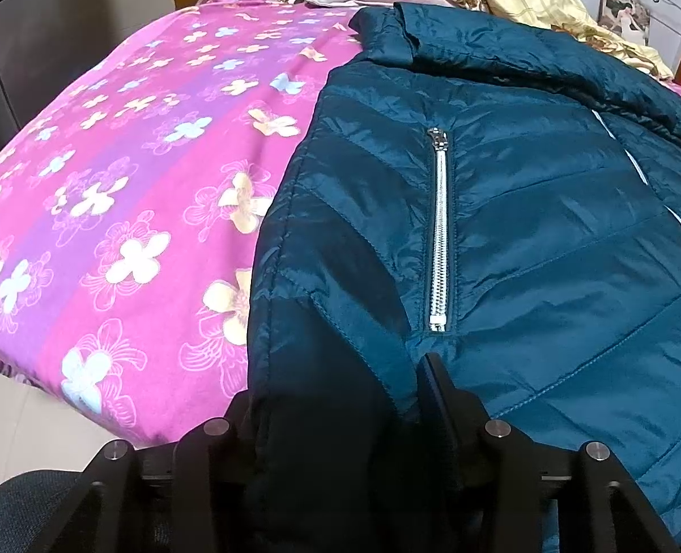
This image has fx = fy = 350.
Looking through the camera, point (145,288) is about 161 mm away.
Seen from the camera, point (463,4) lies at a depth of 626 mm.
Between point (291,8) and point (152,118), the object deeper in the scene is point (291,8).
Between point (446,62) and point (494,176), the more distant from the lens is point (446,62).
Point (599,152) sits 196 mm from the camera.
The segment joining point (446,62) and point (152,118) has a length of 281 mm.
The direct distance between point (463,4) and point (494,176) works out to 782 mm.
